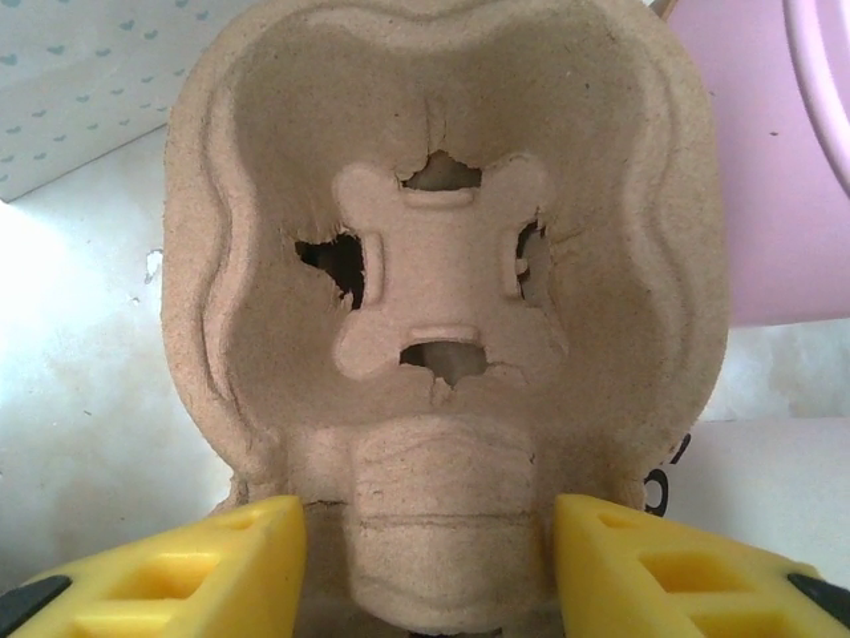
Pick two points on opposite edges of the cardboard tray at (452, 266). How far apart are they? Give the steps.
Actual size ≈ 10.0 cm
Edges: (162, 319), (728, 319)
Apparent size = 728 - 162 = 566 px
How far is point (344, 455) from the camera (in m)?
0.095
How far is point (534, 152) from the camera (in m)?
0.127
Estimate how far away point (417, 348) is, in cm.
13.5
